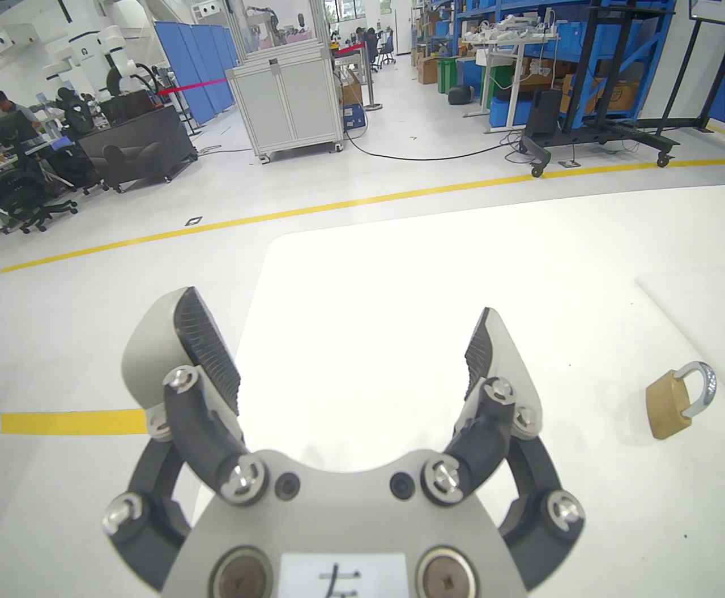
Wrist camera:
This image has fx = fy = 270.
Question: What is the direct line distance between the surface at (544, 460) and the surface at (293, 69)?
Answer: About 3.30 m, straight-line.

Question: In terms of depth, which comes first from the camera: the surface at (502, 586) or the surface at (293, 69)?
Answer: That would be the surface at (502, 586).

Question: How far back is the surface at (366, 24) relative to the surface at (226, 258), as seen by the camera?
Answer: Looks like 4.01 m.

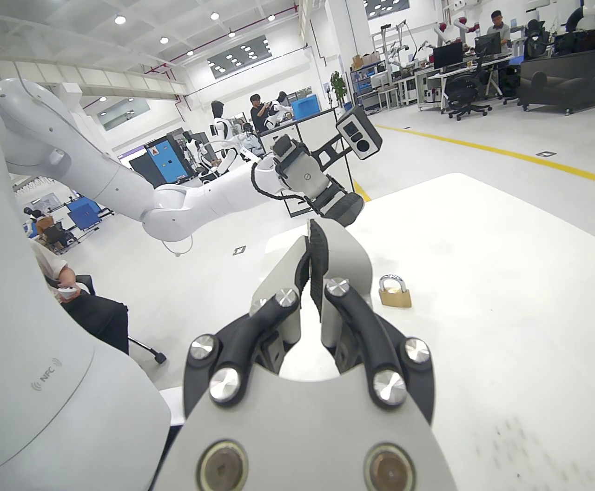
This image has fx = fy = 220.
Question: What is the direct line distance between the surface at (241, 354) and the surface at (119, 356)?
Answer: About 0.40 m, straight-line.

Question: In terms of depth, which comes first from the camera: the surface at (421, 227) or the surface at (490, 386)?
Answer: That would be the surface at (490, 386).

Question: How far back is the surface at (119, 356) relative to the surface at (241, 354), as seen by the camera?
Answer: Looks like 0.26 m.

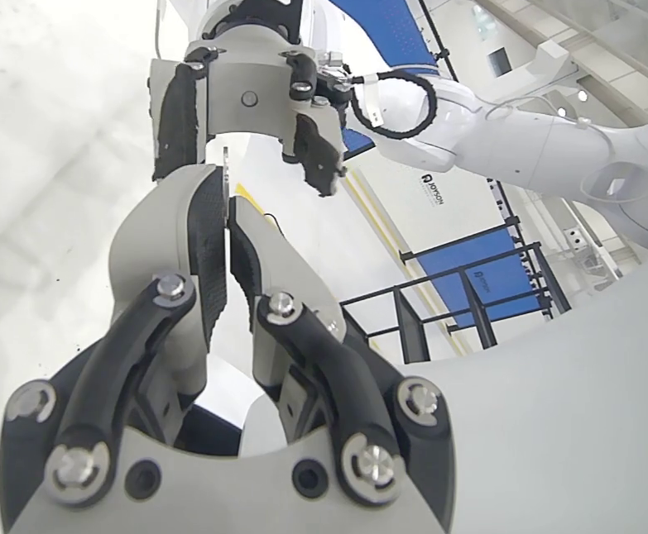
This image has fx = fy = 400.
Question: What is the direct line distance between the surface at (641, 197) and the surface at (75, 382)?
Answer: About 0.50 m, straight-line.

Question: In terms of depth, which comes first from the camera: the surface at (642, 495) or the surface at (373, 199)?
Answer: That would be the surface at (642, 495).

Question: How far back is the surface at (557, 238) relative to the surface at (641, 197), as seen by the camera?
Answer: Looks like 4.46 m.

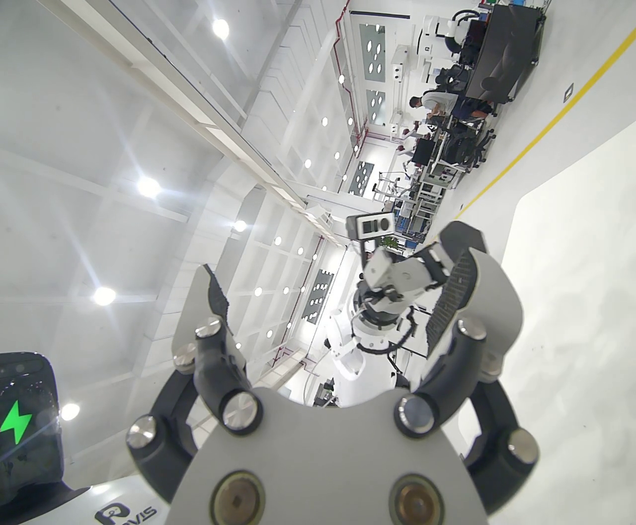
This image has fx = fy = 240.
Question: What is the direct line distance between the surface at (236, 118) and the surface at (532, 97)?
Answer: About 3.67 m, straight-line.

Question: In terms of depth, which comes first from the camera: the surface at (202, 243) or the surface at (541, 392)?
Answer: That would be the surface at (541, 392).

